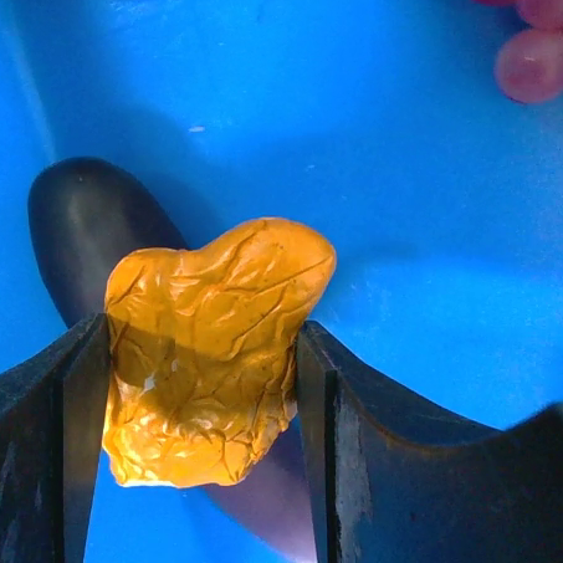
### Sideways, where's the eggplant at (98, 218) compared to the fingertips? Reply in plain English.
Laterally, the eggplant at (98, 218) lies away from the gripper tips by 0.032 m left.

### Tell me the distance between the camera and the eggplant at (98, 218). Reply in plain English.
Looking through the camera, the eggplant at (98, 218) is about 0.160 m away.

